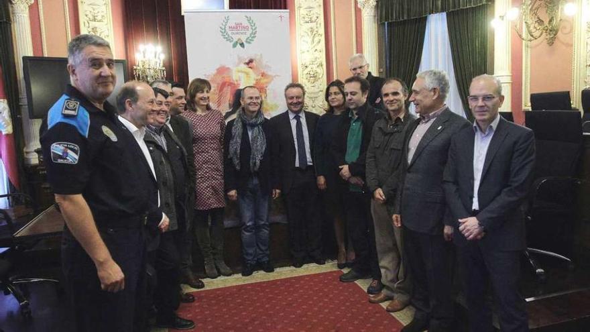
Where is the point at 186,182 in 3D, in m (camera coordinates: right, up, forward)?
(-0.75, -0.12, 3.12)

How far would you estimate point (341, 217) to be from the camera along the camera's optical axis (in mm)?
3791

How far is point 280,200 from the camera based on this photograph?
4.09 meters

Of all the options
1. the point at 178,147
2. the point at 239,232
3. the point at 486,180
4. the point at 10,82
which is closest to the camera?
the point at 486,180

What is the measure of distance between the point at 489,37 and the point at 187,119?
3735 millimetres

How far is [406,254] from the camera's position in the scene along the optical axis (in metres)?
2.68

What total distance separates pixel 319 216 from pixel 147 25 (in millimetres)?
3870

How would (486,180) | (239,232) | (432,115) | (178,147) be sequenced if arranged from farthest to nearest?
(239,232) > (178,147) > (432,115) > (486,180)

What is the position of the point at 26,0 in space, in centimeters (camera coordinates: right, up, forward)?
(-310, 191, 521)

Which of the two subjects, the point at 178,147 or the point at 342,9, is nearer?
the point at 178,147

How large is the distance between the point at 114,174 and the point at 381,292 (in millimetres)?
2179

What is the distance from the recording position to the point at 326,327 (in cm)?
274

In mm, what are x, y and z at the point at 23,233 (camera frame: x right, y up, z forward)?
(-1664, -410, 2762)

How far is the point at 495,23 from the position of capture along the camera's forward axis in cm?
502

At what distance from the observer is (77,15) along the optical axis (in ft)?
18.8

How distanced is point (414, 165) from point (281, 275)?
5.42 feet

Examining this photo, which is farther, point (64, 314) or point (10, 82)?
point (10, 82)

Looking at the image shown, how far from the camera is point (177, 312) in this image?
3076mm

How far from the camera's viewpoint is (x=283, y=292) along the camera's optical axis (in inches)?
130

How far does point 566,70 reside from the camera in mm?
4738

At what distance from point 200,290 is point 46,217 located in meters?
1.21

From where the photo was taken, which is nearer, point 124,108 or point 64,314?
point 124,108

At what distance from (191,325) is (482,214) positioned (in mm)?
1871
